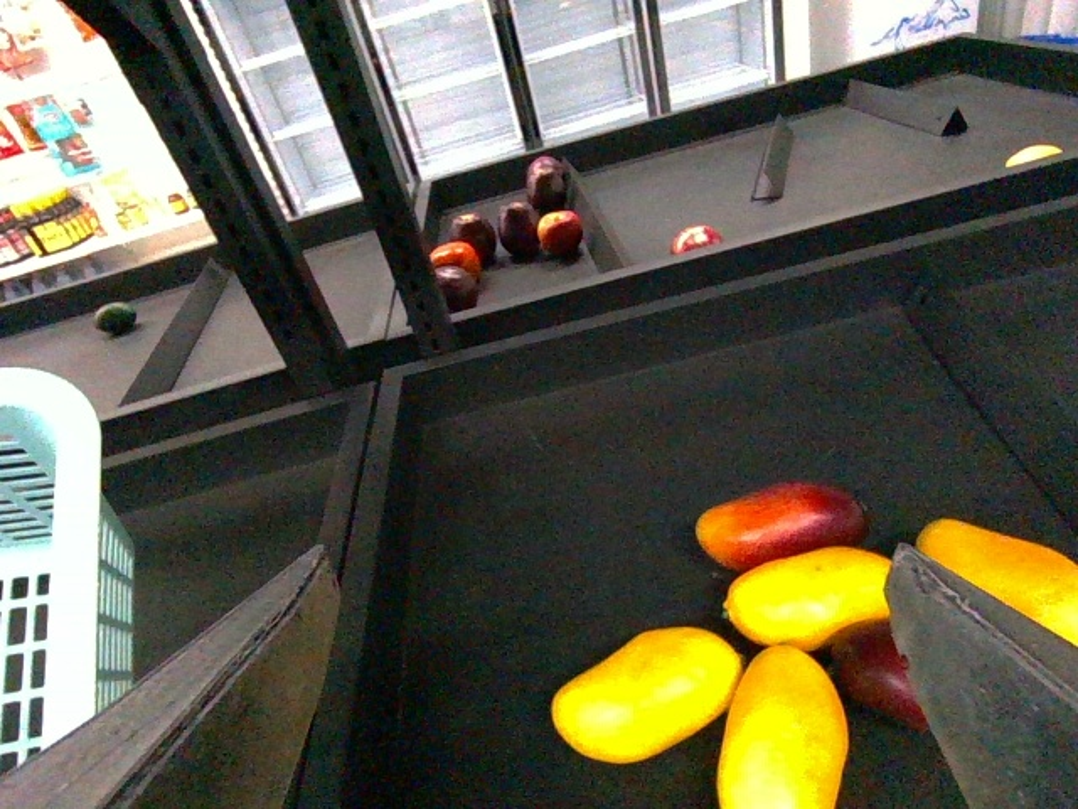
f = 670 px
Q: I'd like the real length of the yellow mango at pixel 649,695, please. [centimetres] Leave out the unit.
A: 11.9
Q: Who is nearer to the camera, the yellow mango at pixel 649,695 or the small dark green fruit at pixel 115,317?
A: yellow mango
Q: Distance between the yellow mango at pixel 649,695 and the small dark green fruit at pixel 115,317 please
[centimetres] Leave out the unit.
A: 143.8
